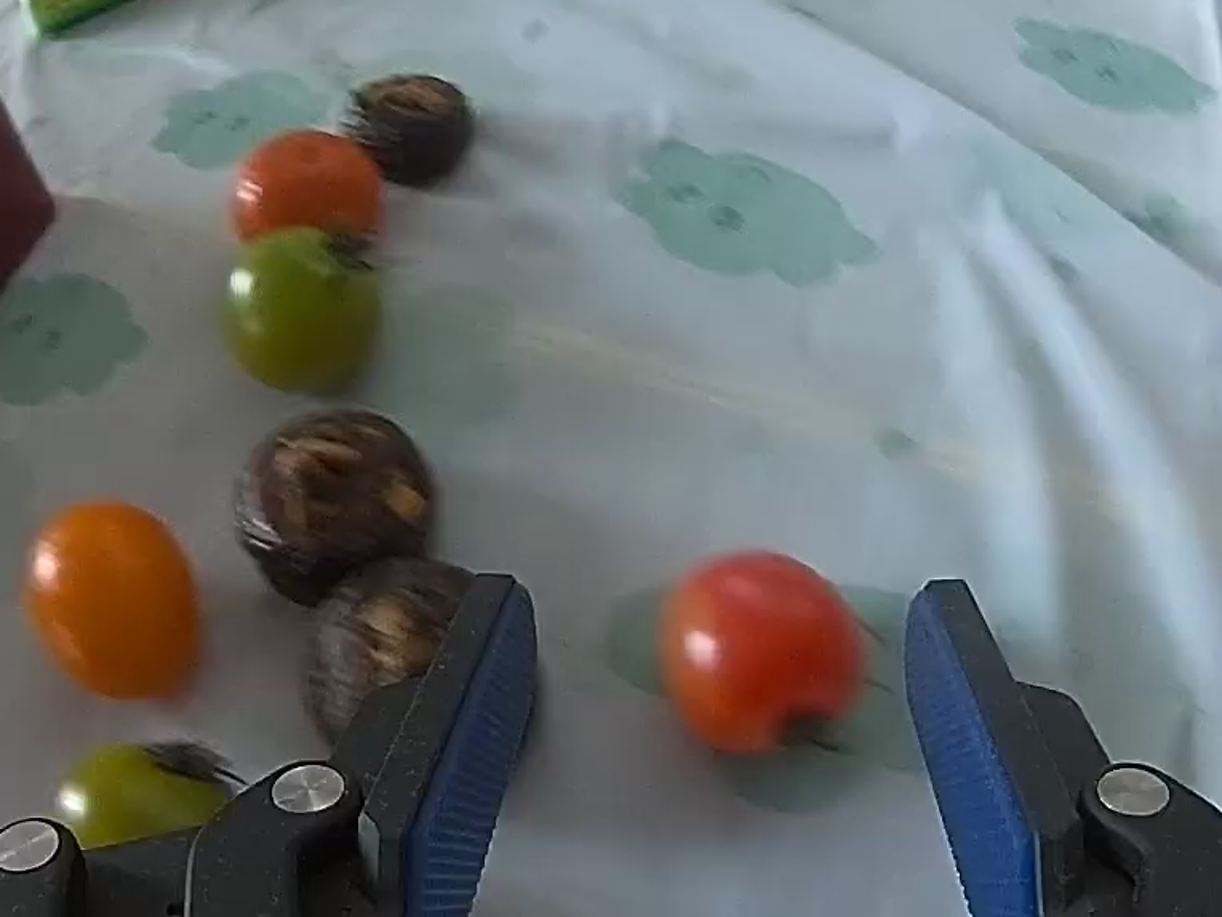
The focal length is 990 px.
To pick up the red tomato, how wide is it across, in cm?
3.3

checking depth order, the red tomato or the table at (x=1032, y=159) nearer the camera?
red tomato

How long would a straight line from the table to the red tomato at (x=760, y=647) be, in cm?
15.3

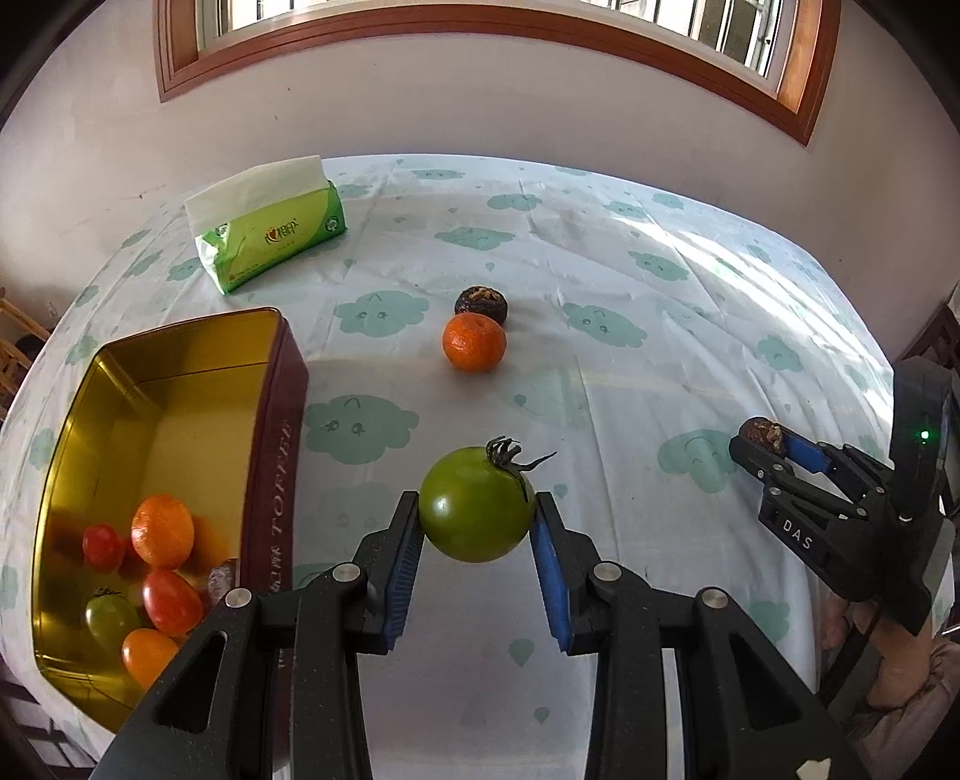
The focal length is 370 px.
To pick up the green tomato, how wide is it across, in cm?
3.4

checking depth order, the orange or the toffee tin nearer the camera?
toffee tin

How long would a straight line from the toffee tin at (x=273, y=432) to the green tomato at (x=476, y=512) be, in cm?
11.1

